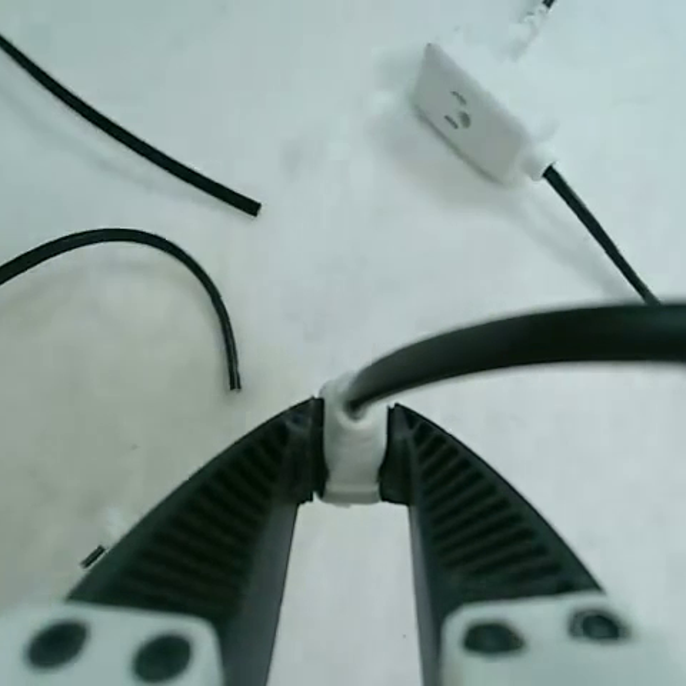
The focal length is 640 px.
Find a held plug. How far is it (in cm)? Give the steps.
Pixel: (350, 473)
Edges: (324, 438), (387, 437)
Apparent size = √((387 − 324)² + (438 − 437)²) = 63 px
Physical size ≈ 1.2 cm
Distance from the camera = focal length × physical size ÷ apparent size = 640 × 1.2 ÷ 63 = 12.2 cm
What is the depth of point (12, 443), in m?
0.188
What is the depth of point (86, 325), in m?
0.202
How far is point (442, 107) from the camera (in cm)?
21.9
